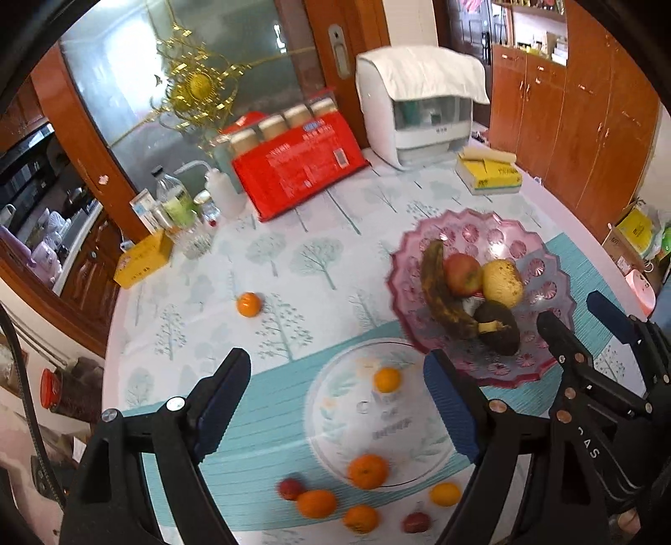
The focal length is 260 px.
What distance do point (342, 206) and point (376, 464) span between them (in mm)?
472

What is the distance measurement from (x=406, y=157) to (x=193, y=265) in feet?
1.811

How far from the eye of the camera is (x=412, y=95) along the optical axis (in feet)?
1.260

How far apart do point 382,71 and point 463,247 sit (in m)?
0.359

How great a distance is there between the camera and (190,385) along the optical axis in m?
0.355

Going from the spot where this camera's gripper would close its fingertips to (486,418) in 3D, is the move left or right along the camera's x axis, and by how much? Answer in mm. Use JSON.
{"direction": "right", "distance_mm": 50}

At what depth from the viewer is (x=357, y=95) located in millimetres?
541

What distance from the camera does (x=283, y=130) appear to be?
18.35 inches

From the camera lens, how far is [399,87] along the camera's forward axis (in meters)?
0.372

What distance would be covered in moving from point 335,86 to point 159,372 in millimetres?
759

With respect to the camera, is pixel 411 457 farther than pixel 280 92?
No

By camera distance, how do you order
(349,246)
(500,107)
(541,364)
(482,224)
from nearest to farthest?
(541,364) < (482,224) < (349,246) < (500,107)

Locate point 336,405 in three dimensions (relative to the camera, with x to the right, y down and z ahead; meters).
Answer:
(0.004, 0.156, 0.306)

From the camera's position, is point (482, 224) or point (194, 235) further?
point (194, 235)

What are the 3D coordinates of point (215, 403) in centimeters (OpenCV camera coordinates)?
(-4.1, 4.1, 7.6)

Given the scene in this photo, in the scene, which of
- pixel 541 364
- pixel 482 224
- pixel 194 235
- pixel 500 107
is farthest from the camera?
pixel 500 107

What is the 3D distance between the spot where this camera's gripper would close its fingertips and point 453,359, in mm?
196

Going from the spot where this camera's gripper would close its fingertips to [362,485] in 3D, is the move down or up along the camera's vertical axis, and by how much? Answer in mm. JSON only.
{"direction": "down", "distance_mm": 185}

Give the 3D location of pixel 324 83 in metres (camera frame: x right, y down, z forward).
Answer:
(-0.024, -0.518, 0.518)

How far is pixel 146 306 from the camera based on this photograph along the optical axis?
48.3 cm

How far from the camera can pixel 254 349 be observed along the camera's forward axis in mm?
375

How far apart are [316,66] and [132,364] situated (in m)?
0.815

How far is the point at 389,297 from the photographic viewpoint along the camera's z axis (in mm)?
383

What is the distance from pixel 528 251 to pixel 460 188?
243mm

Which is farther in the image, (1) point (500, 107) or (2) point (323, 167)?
(1) point (500, 107)

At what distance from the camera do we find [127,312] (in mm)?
489

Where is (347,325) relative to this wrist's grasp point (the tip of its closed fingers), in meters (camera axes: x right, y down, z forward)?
(0.021, 0.024, 0.240)
